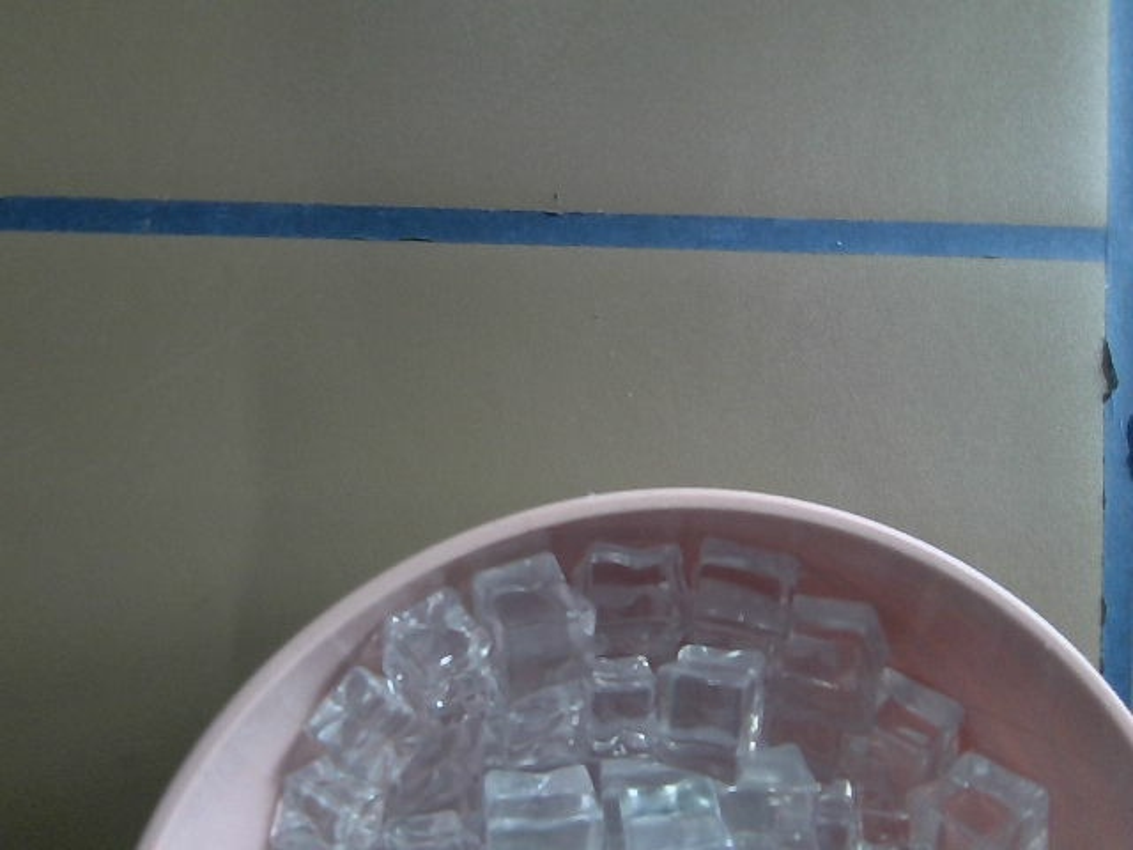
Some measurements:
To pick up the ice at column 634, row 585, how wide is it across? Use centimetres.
2.2 centimetres
